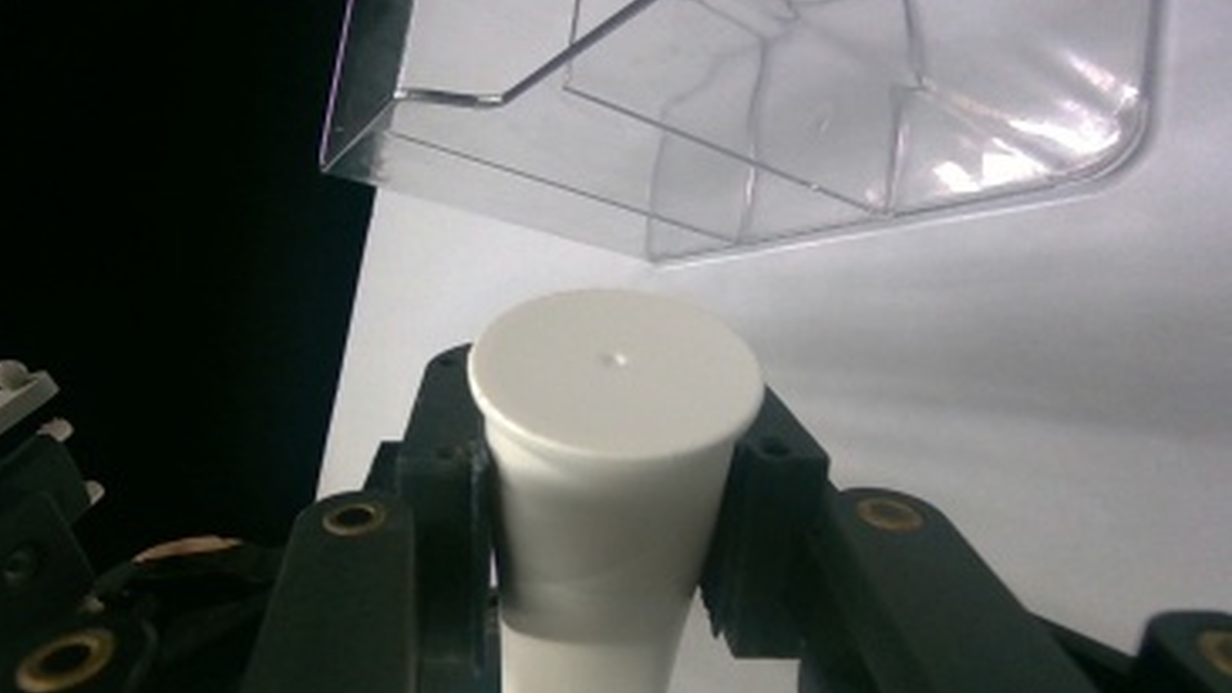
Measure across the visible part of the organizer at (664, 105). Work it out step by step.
True span ≈ 16.0 cm
Opposite edges: (331, 109), (1146, 109)
Span in the image = 1146 − 331 = 815 px
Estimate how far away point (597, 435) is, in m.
0.070
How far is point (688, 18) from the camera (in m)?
0.090
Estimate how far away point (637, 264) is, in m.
0.229
